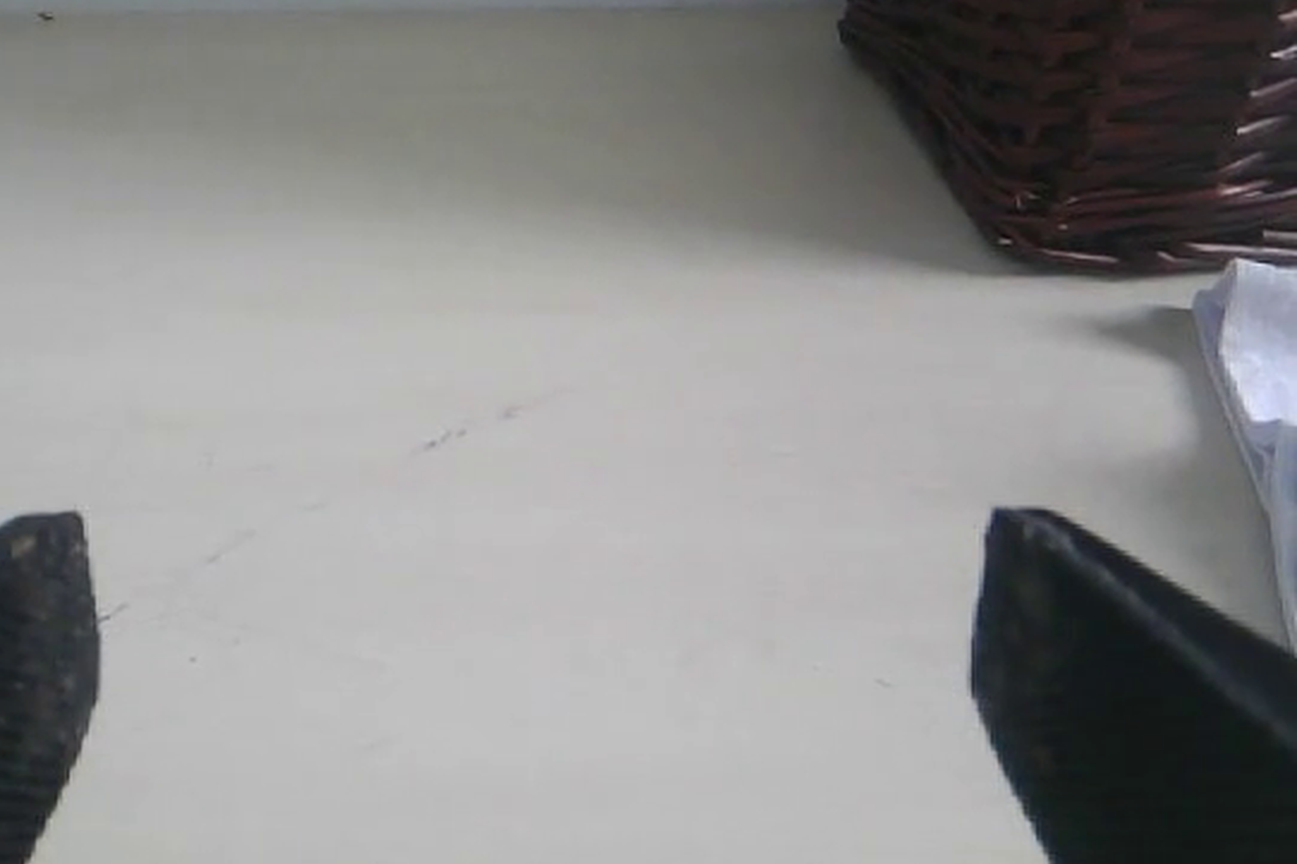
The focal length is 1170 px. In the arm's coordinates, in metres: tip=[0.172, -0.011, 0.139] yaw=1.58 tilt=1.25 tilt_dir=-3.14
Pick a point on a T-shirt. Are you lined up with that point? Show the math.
T-shirt: at (1262, 360)
Going straight down, the gripper lands: below the picture
Error right in the picture ~ 0.249 m
Error up in the picture ~ 0.223 m
Picture right, in the arm's axes = (cos(yaw), sin(yaw)) = (cos(1.58), sin(1.58)) = (-0.009, 1.000)
Picture up, in the arm's axes = (-sin(yaw), cos(yaw)) = (-1.000, -0.009)
Move = error right * picture right + error up * picture up = 0.249 * (-0.009, 1.000) + 0.223 * (-1.000, -0.009) = (-0.225, 0.247) m
Goal = tip + move = (0.172, -0.011) + (-0.225, 0.247) = (-0.053, 0.236) m
Length of the move = sqrt((-0.225)**2 + 0.247**2) = 0.334 m
Lined up (within 0.02 m)? 0.334 >= 0.02, so no
